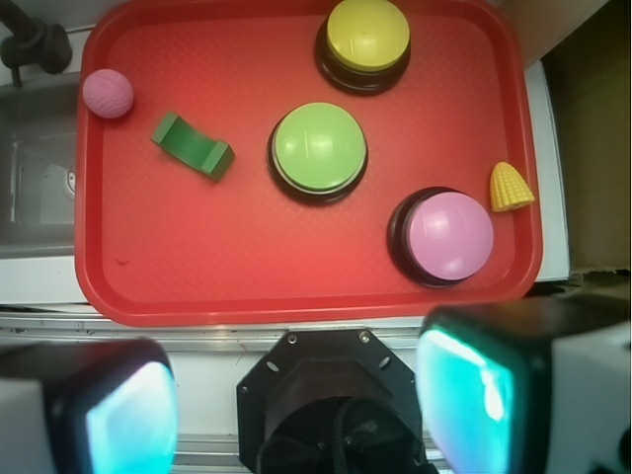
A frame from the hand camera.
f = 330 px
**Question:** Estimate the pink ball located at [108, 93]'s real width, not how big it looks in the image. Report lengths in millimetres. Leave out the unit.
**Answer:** 41

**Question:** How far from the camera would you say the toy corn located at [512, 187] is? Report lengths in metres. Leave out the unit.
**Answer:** 0.274

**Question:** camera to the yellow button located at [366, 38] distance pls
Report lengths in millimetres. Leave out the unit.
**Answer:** 265

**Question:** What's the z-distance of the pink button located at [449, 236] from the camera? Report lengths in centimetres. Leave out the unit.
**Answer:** 24.9

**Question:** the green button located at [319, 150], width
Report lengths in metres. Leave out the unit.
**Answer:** 0.077

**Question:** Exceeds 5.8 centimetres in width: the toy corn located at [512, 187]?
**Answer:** no

